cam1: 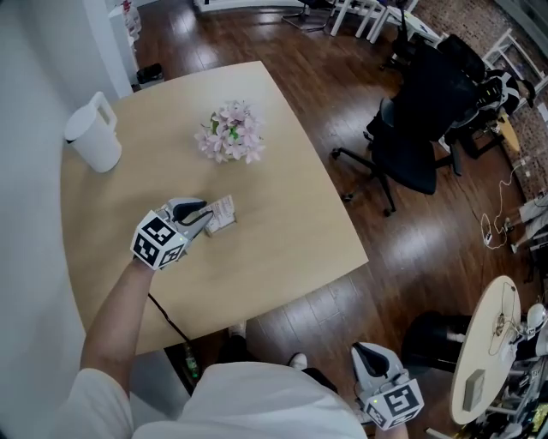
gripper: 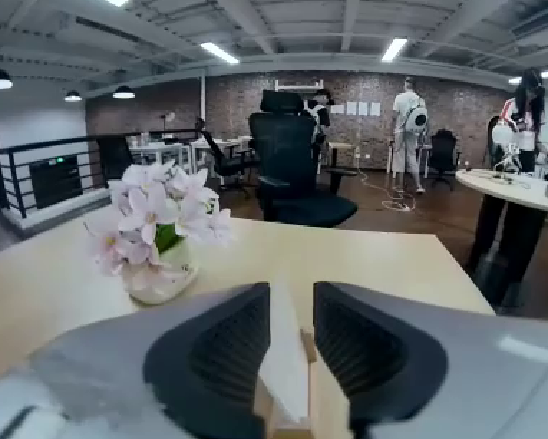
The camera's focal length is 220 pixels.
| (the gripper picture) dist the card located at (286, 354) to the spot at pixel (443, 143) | 4.23 meters |
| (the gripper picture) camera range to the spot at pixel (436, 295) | 0.30 meters |
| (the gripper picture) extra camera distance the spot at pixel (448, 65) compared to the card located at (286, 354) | 2.75 meters |
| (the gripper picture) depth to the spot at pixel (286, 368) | 0.23 meters |
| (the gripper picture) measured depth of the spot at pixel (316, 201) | 1.38 meters |
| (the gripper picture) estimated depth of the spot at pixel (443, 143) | 2.98 meters |
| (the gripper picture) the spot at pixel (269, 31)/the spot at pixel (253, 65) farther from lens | the spot at pixel (253, 65) |
